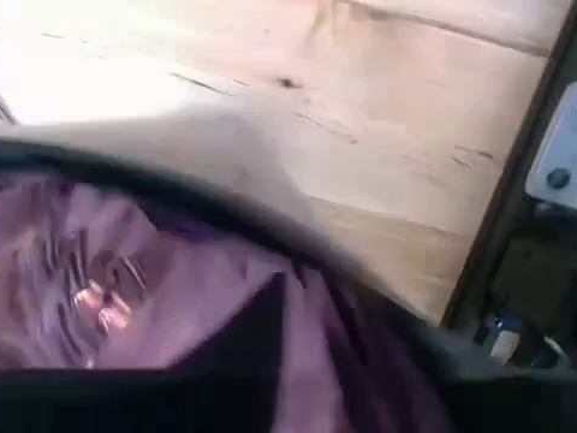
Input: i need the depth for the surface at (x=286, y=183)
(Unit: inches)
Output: 7.4 inches
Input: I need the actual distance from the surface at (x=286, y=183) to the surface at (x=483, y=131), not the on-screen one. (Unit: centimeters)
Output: 9.5 centimeters
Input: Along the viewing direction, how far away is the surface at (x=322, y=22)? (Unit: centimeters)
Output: 17.0 centimeters
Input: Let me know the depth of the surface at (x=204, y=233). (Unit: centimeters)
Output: 18.5 centimeters
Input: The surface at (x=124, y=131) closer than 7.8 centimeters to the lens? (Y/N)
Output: N
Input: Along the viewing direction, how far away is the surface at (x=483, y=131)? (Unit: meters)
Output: 0.185 meters
